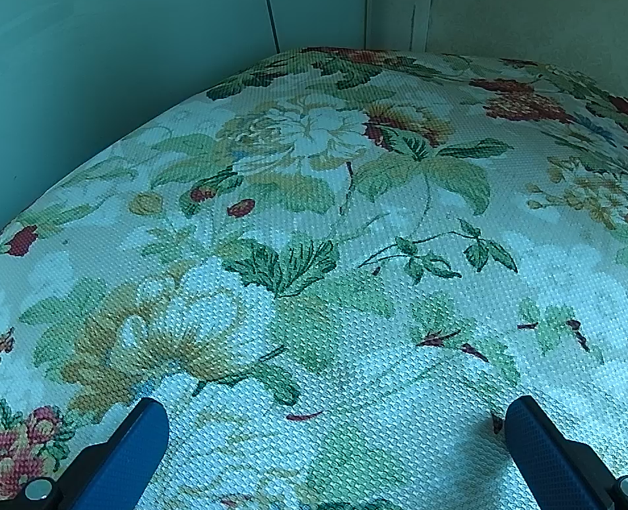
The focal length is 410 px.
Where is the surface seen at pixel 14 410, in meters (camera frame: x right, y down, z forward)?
(-0.110, 0.053, 0.110)

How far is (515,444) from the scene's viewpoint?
0.093 meters

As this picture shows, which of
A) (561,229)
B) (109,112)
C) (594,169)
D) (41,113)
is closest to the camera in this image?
(561,229)

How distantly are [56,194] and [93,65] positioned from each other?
0.117m

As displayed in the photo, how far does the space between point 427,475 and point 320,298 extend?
6.7 cm

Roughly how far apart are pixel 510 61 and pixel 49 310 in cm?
39.5

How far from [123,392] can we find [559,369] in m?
0.143

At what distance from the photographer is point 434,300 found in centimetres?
13.3

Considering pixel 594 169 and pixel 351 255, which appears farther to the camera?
pixel 594 169

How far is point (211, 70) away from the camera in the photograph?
1.083 feet

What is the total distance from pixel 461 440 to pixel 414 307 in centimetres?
4.7

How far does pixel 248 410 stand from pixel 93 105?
25.8 cm

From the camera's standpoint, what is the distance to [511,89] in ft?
0.867

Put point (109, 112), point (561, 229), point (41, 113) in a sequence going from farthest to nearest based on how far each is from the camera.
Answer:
point (109, 112) > point (41, 113) > point (561, 229)

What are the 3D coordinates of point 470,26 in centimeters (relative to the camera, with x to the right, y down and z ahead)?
(18.7, -28.8, 41.9)

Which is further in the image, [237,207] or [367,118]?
[367,118]

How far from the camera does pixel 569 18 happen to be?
322mm

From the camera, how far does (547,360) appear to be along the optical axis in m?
0.115

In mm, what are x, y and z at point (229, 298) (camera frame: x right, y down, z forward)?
(-29, 15, 138)

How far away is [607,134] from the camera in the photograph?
0.777 feet

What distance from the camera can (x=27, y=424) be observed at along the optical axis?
4.21 inches

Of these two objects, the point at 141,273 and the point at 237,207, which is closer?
the point at 141,273

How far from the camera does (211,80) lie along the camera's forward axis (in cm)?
33.5
